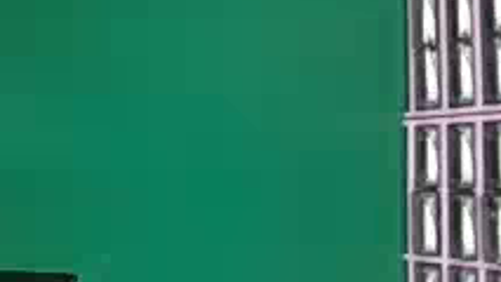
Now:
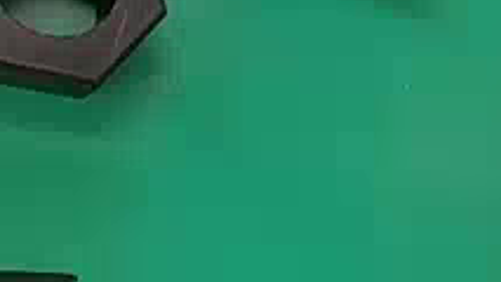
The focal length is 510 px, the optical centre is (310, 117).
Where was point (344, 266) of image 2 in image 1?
[206, 83]
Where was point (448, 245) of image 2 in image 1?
[290, 64]
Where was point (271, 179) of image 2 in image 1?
[127, 6]
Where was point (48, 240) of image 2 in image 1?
out of view
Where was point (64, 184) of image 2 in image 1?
out of view
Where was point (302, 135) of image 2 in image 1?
out of view
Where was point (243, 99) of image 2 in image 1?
out of view
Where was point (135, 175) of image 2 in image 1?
out of view
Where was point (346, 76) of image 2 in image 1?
out of view
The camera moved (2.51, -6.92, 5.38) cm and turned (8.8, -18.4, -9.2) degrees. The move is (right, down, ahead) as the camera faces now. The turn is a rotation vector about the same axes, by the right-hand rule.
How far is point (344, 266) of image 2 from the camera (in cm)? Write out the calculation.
In image 1: (206, 83)
Lens distortion: small
With the camera's turn undone = (206, 83) rotated by (-8.8, 18.4, 9.2) degrees = (371, 159)
Disparity in y = 159 - 266 = -107 px
Pixels from centre = 159 - 117 = 42 px
Depth = (focal length * move down - pixels from centre * move ahead) / disparity = (510 * (-6.92) - 42 * 5.38) / (-107) = (-3529.2 - 225.96) / (-107) = -3755.16 / (-107) = 35.1 cm
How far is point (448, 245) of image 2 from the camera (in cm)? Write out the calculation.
In image 1: (290, 64)
Lens distortion: small
With the camera's turn undone = (290, 64) rotated by (-8.8, 18.4, 9.2) degrees = (460, 153)
Disparity in y = 153 - 245 = -92 px
Pixels from centre = 153 - 117 = 36 px
Depth = (focal length * move down - pixels from centre * move ahead) / disparity = (510 * (-6.92) - 36 * 5.38) / (-92) = (-3529.2 - 193.68) / (-92) = -3722.88 / (-92) = 40.5 cm
